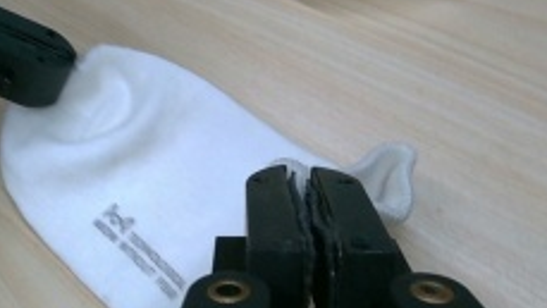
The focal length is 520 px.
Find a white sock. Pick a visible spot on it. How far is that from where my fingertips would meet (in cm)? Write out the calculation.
Where the fingertips would meet: pixel (293, 206), depth ~ 11.2 cm
White sock: pixel (132, 161), depth ~ 18.8 cm
Ahead = object depth - fingertip depth = 18.8 - 11.2 = 7.6 cm
Right of the fingertips ~ -5.2 cm
Down from the fingertips ~ -1.2 cm
Distance = sqrt(ahead**2 + right**2 + down**2) = sqrt(7.6**2 + (-5.2)**2 + (-1.2)**2) = 9.3 cm
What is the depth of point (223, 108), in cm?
19.2
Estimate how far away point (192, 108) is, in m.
0.20
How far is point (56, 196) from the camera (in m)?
0.19
